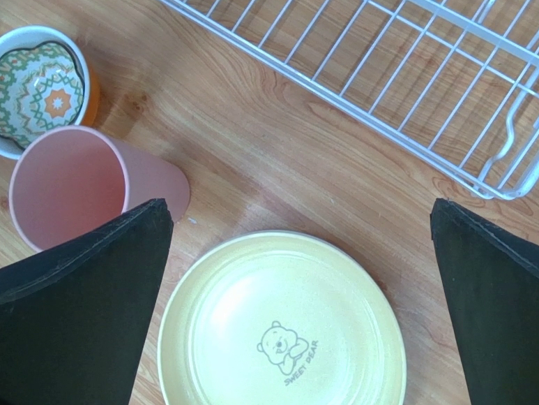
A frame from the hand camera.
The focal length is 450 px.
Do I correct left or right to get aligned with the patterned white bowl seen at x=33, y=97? left
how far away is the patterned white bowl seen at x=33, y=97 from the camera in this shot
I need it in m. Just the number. 0.426
